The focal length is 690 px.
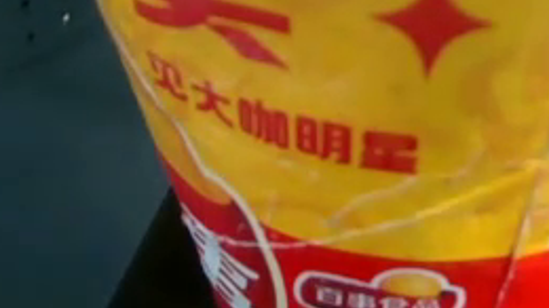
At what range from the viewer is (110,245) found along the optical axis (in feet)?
1.109

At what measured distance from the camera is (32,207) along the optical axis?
34.5 cm

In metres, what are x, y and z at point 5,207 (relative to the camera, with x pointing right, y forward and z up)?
(-0.128, 0.343, -0.026)

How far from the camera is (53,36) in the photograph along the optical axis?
1.321 feet

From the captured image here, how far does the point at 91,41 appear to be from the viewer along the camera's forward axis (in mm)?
421

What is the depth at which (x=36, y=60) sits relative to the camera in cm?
40.4

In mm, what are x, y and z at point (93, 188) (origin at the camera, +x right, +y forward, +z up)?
(-90, 357, -17)

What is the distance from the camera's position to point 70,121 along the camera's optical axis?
381 millimetres

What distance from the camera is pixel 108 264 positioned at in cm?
33.2

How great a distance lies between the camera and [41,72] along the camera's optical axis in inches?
15.70

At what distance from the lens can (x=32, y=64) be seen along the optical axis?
402mm
